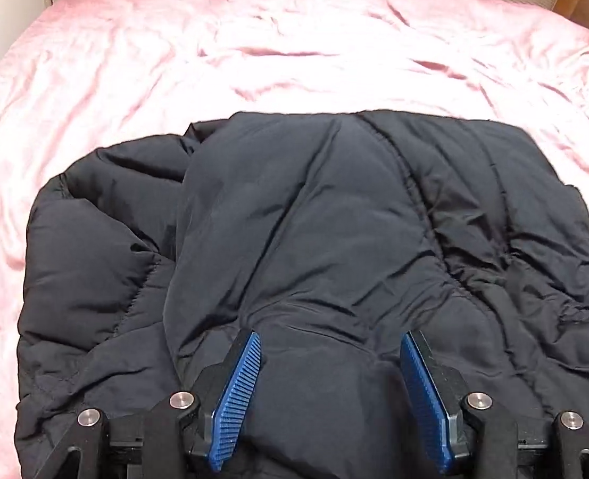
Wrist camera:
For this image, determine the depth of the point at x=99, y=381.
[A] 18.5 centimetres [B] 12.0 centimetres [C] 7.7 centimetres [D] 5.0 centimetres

B

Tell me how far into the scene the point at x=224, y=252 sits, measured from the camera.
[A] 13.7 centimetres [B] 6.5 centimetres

A

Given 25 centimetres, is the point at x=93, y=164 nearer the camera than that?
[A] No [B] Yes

B

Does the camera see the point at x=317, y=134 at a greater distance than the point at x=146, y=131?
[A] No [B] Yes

A

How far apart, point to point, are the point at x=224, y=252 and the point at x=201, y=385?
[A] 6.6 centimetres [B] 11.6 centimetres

A

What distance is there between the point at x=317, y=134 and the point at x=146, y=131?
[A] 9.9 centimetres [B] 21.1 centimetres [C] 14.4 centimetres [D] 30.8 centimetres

B

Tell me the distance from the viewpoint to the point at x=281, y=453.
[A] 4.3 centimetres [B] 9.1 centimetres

B

